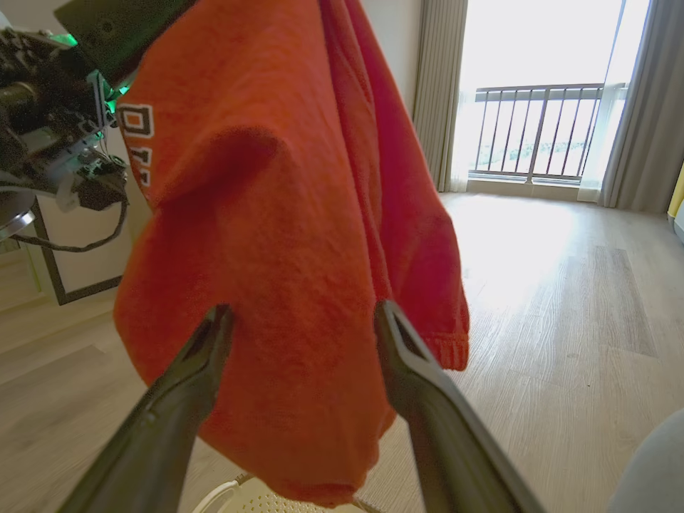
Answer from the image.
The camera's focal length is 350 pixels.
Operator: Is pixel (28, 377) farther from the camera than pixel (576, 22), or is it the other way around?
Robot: pixel (576, 22)
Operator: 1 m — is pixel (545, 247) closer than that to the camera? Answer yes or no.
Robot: no
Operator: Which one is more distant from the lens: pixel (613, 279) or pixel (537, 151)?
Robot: pixel (537, 151)
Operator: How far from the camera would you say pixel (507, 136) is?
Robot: approx. 3.41 m
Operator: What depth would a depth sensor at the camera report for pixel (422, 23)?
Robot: approx. 3.30 m
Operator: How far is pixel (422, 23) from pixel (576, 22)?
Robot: approx. 1.21 m
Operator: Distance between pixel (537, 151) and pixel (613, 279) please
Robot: approx. 2.07 m
